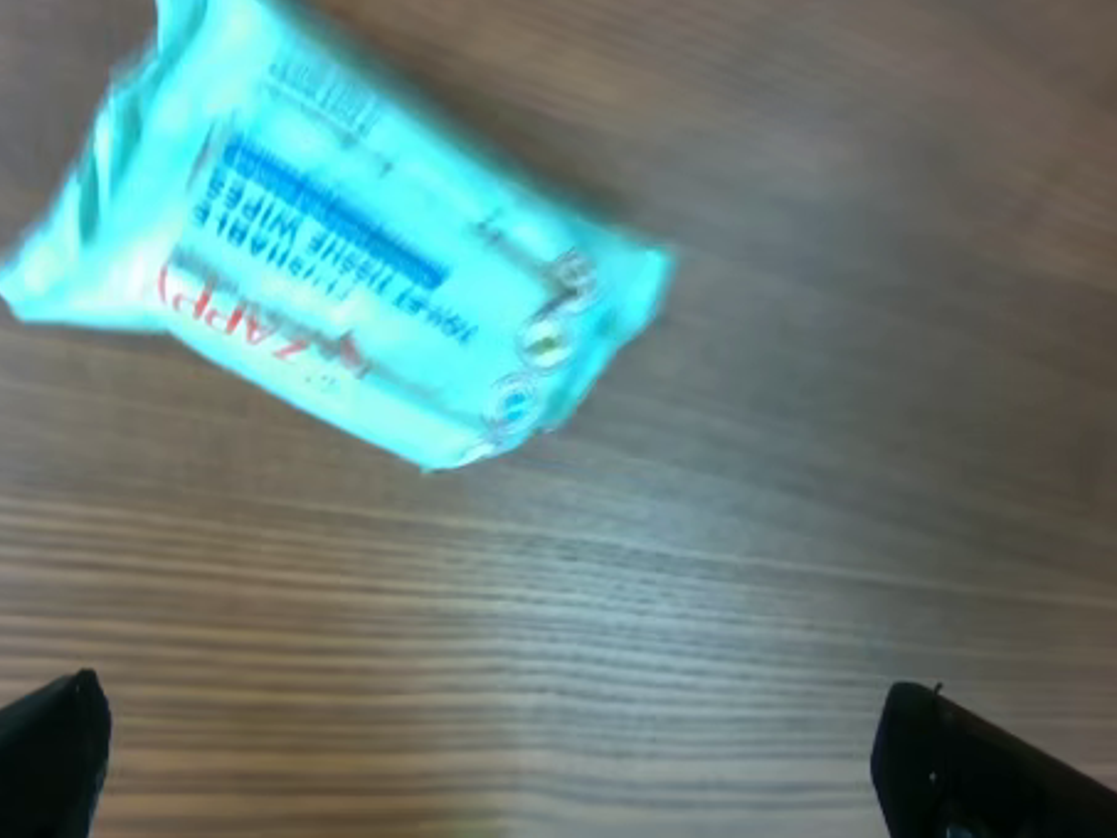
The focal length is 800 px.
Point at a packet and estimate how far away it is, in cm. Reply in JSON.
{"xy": [282, 223], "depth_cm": 14.5}
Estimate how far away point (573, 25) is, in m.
0.177
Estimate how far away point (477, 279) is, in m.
0.163
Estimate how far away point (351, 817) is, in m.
0.295
